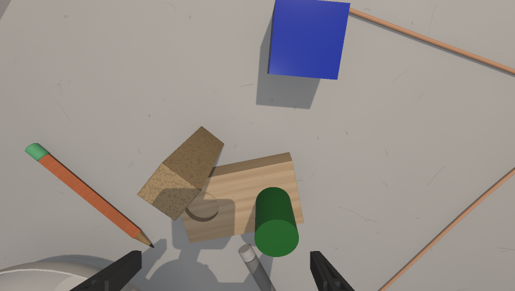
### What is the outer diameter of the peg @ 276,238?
~2.8 centimeters.

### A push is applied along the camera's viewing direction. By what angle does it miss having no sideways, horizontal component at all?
~17°.

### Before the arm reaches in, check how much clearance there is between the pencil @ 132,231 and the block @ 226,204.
~4.4 centimeters.

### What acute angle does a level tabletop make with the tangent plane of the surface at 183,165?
~90°.

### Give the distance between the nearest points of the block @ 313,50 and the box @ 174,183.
~6.6 centimeters.

